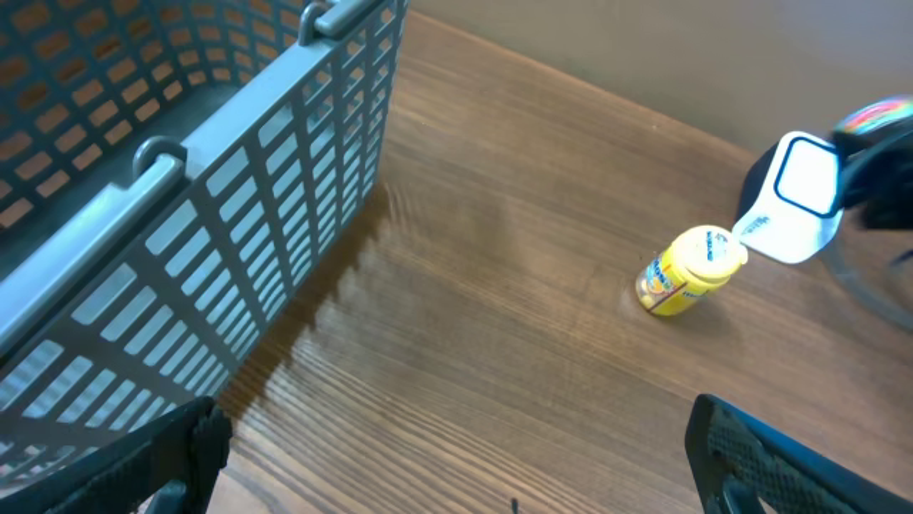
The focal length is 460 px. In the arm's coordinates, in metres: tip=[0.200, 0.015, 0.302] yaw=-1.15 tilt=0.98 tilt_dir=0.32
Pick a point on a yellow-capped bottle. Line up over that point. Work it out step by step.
Yellow-capped bottle: pixel (705, 256)
Spot straight below the gripper: (397, 496)
Gap right in the picture ≈ 0.253 m
Gap up in the picture ≈ 0.186 m
Picture right, in the arm's axes = (cos(yaw), sin(yaw)) = (cos(-1.15), sin(-1.15)) = (0.408, -0.913)
Picture up, in the arm's axes = (-sin(yaw), cos(yaw)) = (0.913, 0.408)
Move = gap right × picture right + gap up × picture up = 0.253 × (0.408, -0.913) + 0.186 × (0.913, 0.408) = (0.273, -0.155) m
New position = tip + move = (0.200, 0.015) + (0.273, -0.155) = (0.473, -0.140) m
Distance to move = √(0.273² + (-0.155)²) = 0.314 m
Already lined up (within 0.02 m)? 0.314 ≥ 0.02, so no
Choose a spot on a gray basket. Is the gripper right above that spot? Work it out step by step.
Gray basket: pixel (191, 136)
Spot straight below the gripper: (397, 496)
Gap right in the picture ≈ -0.097 m
Gap up in the picture ≈ 0.111 m
Picture right, in the arm's axes = (cos(yaw), sin(yaw)) = (cos(-1.15), sin(-1.15)) = (0.408, -0.913)
Picture up, in the arm's axes = (-sin(yaw), cos(yaw)) = (0.913, 0.408)
Move = gap right × picture right + gap up × picture up = -0.097 × (0.408, -0.913) + 0.111 × (0.913, 0.408) = (0.062, 0.134) m
New position = tip + move = (0.200, 0.015) + (0.062, 0.134) = (0.262, 0.149) m
Distance to move = √(0.062² + 0.134²) = 0.148 m
Lined up (within 0.02 m)? 0.148 ≥ 0.02, so no
